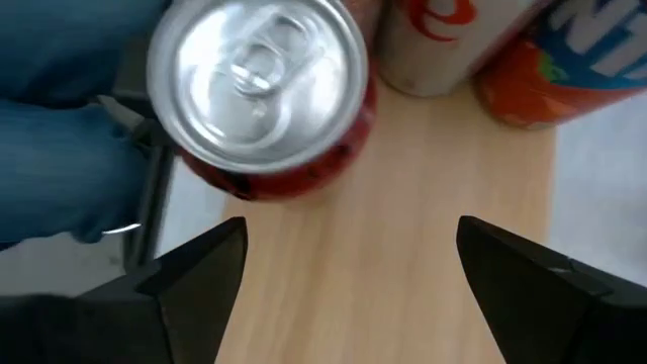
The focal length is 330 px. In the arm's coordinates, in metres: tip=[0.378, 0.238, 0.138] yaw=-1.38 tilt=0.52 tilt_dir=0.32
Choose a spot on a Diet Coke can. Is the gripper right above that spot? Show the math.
Diet Coke can: at (443, 34)
Where the gripper would land: (351, 237)
Gap right in the picture ~ 0.037 m
Gap up in the picture ~ 0.080 m
Picture right, in the arm's axes = (cos(yaw), sin(yaw)) = (cos(-1.38), sin(-1.38)) = (0.190, -0.982)
Picture up, in the arm's axes = (-sin(yaw), cos(yaw)) = (0.982, 0.190)
Move = gap right * picture right + gap up * picture up = 0.037 * (0.190, -0.982) + 0.080 * (0.982, 0.190) = (0.086, -0.021) m
New position = tip + move = (0.378, 0.238) + (0.086, -0.021) = (0.464, 0.217) m
Length of the move = sqrt(0.086**2 + (-0.021)**2) = 0.089 m
Lined up (within 0.02 m)? 0.089 >= 0.02, so no
